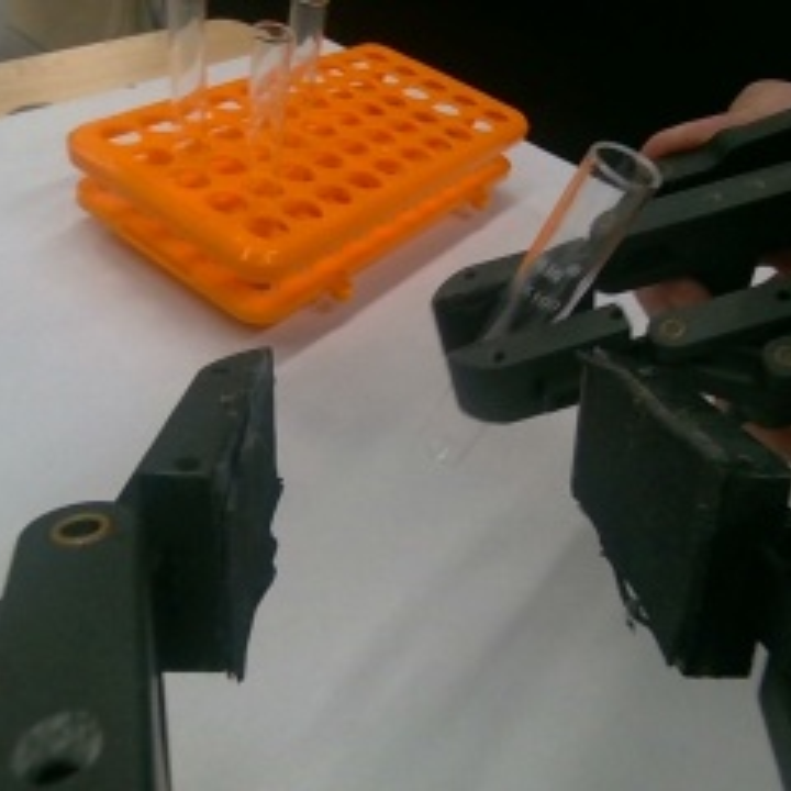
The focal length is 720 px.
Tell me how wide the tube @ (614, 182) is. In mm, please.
14 mm
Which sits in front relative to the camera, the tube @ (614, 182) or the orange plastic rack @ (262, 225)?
The tube
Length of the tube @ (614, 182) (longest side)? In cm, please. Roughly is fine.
4 cm
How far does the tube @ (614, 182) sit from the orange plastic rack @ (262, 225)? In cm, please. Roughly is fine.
19 cm
